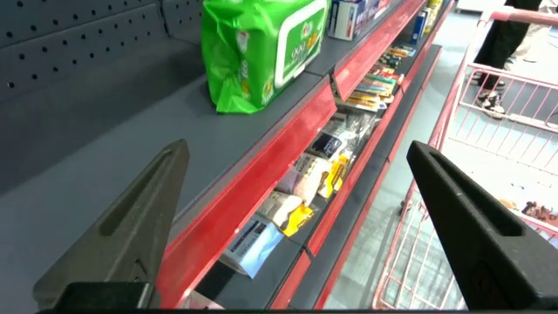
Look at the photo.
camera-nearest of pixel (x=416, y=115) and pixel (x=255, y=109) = pixel (x=255, y=109)
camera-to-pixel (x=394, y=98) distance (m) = 1.14
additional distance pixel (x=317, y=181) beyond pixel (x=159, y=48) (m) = 0.26
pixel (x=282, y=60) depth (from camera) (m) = 0.30
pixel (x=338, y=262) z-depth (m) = 1.09
